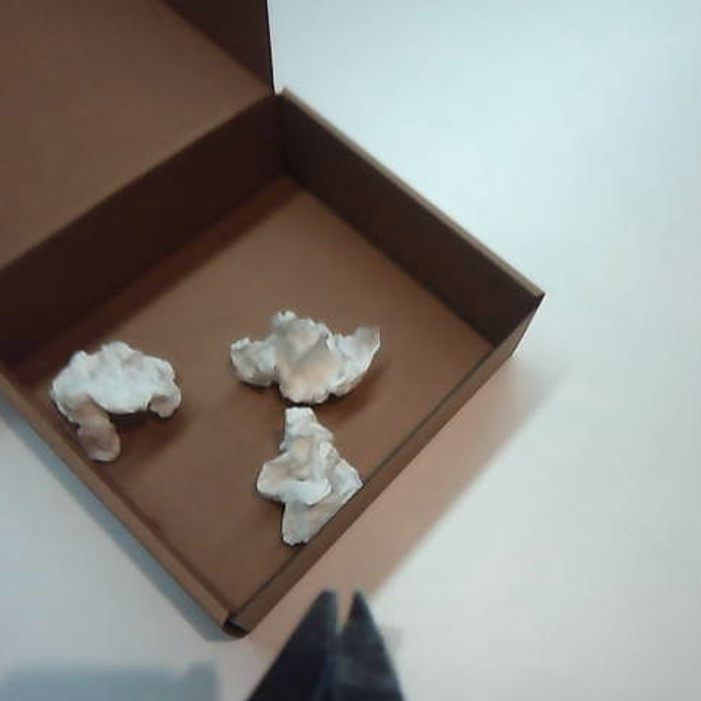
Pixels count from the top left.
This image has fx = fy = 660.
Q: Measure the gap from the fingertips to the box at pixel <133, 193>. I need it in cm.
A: Looks like 29.1 cm.
